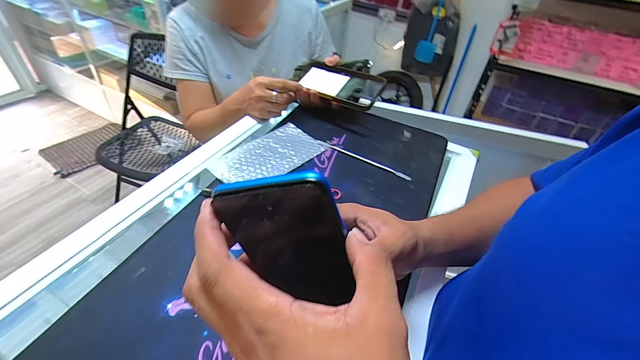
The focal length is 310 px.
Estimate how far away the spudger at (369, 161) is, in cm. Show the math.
Endpoints: (328, 145), (411, 179)
True size ≈ 15.0 cm
Size in pixels = √((411 − 328)² + (179 − 145)²) = 90 px
Depth = focal length × true size / size in pixels = 310 × 15.0 / 90 = 51.7 cm
